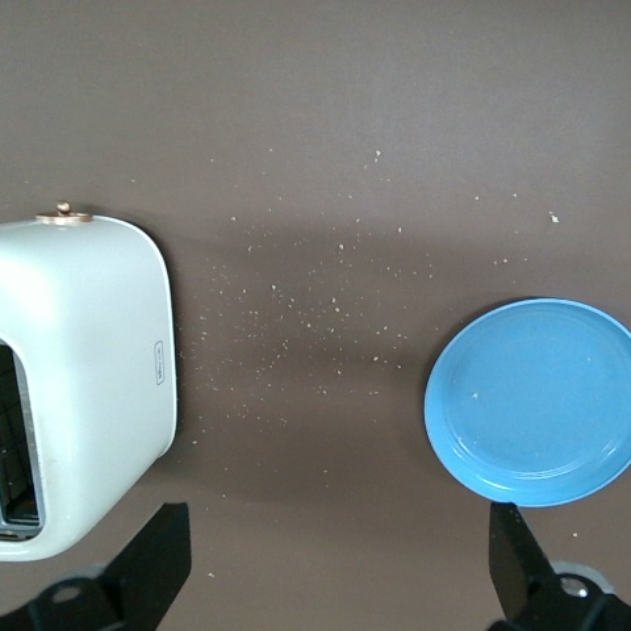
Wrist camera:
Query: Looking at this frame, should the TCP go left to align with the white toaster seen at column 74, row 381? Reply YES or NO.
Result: YES
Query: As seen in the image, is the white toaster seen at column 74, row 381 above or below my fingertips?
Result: above
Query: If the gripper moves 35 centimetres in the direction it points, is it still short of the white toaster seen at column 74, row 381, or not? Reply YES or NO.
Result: NO
